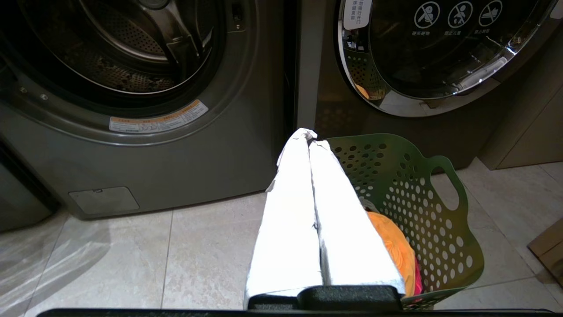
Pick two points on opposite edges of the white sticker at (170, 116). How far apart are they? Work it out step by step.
Actual span ≈ 23.3 cm
Edges: (109, 129), (207, 109)
Span in the image = √((207 − 109)² + (129 − 109)²) = 100 px
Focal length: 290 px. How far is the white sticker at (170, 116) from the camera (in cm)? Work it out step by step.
Distance = focal length × actual span / span in the image = 290 × 23.3 / 100 = 67.6 cm
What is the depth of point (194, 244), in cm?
83.3
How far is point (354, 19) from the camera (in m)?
0.567
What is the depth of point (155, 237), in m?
0.849
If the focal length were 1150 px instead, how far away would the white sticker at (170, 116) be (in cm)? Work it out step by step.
Distance = focal length × actual span / span in the image = 1150 × 23.3 / 100 = 267.9 cm
